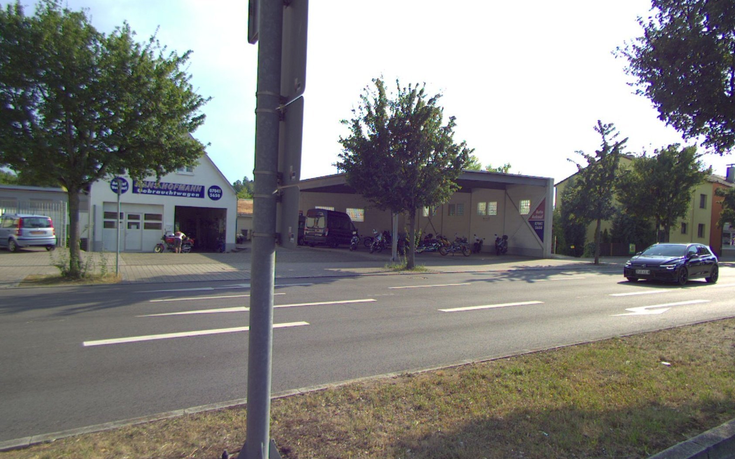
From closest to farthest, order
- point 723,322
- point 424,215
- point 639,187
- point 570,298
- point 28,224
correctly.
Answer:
point 723,322 → point 570,298 → point 28,224 → point 639,187 → point 424,215

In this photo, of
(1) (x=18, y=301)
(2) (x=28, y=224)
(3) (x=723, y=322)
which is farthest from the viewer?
(2) (x=28, y=224)

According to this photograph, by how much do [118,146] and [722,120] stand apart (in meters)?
14.5

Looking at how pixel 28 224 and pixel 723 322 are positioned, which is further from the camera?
pixel 28 224

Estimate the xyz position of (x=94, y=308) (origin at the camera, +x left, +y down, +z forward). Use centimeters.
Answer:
(514, 143, 796)

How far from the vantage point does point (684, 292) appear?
40.0 feet

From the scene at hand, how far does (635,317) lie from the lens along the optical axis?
8.05m

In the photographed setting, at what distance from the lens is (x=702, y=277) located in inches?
678

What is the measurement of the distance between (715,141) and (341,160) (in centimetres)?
1304

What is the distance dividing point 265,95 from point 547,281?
1375 cm

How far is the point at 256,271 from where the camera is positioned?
7.79ft

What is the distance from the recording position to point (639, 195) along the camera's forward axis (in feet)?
94.3

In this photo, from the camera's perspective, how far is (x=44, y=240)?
18.0 m

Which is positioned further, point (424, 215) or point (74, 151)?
point (424, 215)

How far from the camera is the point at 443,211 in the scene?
39.5m

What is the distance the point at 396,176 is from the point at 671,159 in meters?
21.8

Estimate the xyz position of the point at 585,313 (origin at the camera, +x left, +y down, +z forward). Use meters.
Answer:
(-4.22, 1.57, 8.39)

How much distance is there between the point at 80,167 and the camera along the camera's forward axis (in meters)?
11.8

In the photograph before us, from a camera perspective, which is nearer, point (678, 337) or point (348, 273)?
point (678, 337)

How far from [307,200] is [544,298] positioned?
32776 millimetres

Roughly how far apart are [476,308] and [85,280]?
413 inches

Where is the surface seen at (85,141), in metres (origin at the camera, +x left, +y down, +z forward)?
(7.84, -2.35, 11.83)

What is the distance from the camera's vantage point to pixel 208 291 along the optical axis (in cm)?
1043
